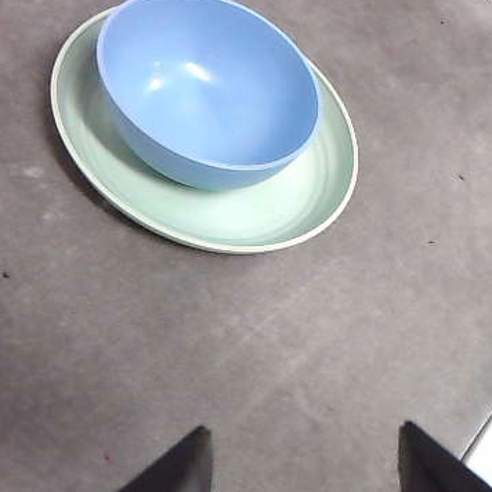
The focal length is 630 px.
Q: How far ahead of the fingertips, in the direction they point, is the blue bowl at (x=212, y=91)? (Unit: m)
A: 0.354 meters
Q: Determine how far the end effector tips are from the green plate at (x=274, y=214). (Unit: m)
A: 0.305 meters
Q: Which way to the blue bowl at (x=212, y=91) from the tool tip, left or right?
A: left
Q: Is moving up or moving down in the wrist cam view what aims the gripper at the blue bowl at (x=212, y=91)?
A: up
